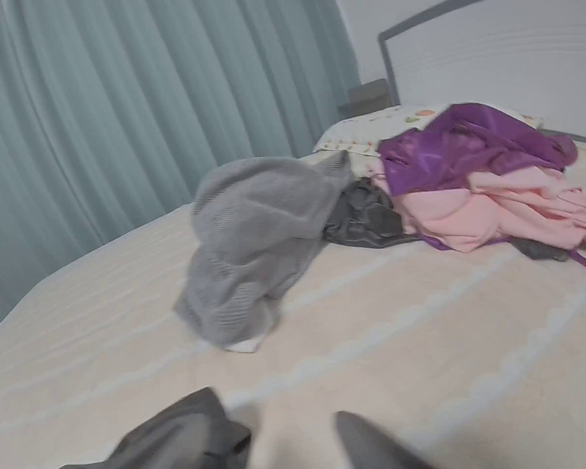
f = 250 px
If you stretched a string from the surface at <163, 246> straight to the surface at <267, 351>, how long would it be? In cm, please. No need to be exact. 47 cm
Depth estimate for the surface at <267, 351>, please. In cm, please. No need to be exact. 18 cm
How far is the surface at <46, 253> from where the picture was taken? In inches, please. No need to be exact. 45 in
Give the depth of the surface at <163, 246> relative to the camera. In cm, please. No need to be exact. 55 cm
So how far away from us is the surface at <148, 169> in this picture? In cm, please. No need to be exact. 122 cm
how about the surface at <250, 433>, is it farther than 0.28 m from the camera no
